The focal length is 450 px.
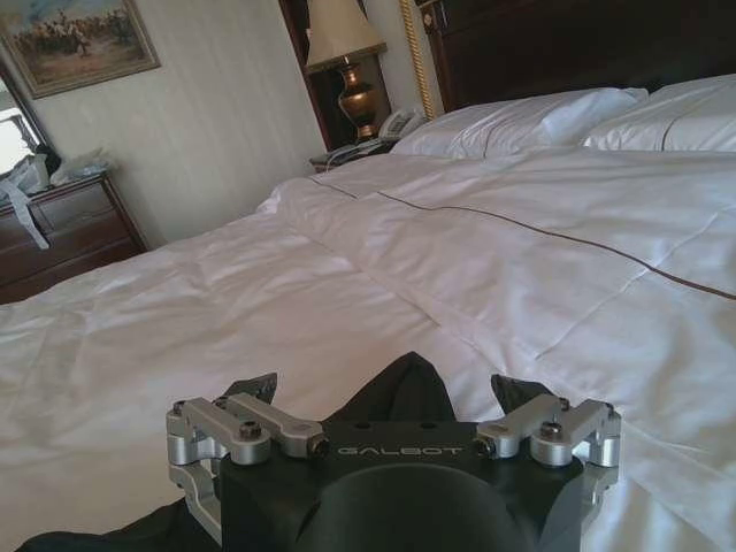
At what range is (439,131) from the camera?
5.298 feet

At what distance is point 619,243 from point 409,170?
2.598 ft

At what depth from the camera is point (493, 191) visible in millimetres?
773

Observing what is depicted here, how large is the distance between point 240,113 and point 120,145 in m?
0.876

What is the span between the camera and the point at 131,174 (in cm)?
316.1

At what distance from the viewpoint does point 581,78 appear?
4.655 feet

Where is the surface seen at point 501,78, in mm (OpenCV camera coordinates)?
(528, -767, 1704)

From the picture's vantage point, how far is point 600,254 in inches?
20.42

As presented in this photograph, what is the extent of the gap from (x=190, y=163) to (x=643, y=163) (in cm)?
321.5

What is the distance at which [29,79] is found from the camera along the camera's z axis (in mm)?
2772

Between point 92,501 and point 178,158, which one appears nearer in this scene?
point 92,501

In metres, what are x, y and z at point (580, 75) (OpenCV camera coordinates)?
(0.689, -0.651, 1.417)

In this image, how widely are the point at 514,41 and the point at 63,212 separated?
8.409 ft

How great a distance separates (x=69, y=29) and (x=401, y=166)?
2.737 m

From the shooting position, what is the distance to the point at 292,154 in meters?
3.629

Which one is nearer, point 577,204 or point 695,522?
point 695,522

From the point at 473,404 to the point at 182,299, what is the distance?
30.44 inches

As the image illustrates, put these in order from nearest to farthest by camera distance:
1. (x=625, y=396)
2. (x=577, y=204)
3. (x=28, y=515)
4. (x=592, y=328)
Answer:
1. (x=625, y=396)
2. (x=592, y=328)
3. (x=28, y=515)
4. (x=577, y=204)

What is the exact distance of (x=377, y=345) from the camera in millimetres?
584

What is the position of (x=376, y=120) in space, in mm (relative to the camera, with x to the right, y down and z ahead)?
(74, -877, 2465)

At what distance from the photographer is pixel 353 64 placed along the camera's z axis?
233.6cm

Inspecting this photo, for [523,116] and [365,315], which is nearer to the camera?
[365,315]

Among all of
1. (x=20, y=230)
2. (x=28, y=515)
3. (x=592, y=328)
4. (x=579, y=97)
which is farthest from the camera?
(x=20, y=230)
